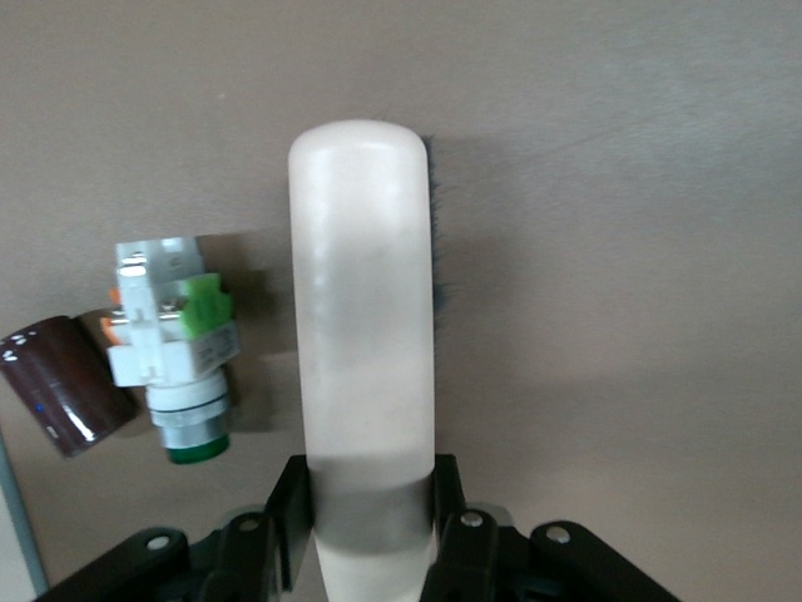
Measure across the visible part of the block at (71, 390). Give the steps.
Physical size ≈ 4.8 cm
Endpoints: (27, 327), (104, 437)
Size in pixels = √((104 − 27)² + (437 − 327)²) = 134 px
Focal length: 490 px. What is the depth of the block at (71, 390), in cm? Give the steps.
Depth = focal length × physical size ÷ size in pixels = 490 × 4.8 ÷ 134 = 17.6 cm
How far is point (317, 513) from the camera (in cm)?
14.1
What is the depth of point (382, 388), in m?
0.13
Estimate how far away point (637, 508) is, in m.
0.18
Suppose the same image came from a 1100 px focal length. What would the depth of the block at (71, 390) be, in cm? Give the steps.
Depth = focal length × physical size ÷ size in pixels = 1100 × 4.8 ÷ 134 = 39.4 cm
